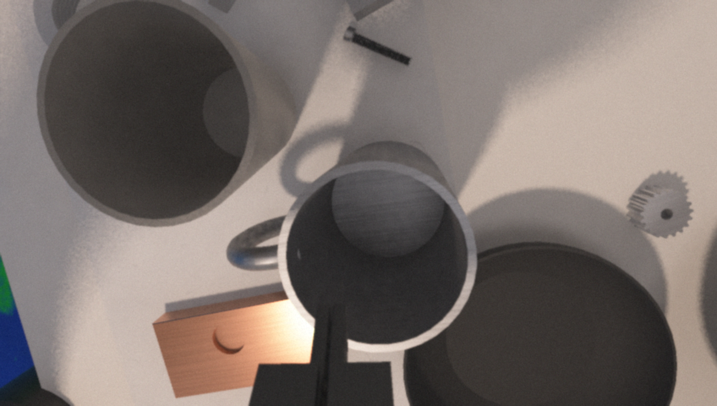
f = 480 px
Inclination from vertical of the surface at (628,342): 48°
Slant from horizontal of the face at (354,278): 90°
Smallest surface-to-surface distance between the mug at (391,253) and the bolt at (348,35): 4.1 cm
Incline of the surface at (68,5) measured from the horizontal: 90°
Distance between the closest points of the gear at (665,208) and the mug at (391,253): 9.9 cm
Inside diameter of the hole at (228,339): 2.0 cm
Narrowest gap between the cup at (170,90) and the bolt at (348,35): 3.9 cm
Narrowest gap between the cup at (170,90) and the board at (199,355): 7.9 cm
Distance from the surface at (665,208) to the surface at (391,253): 14.9 cm
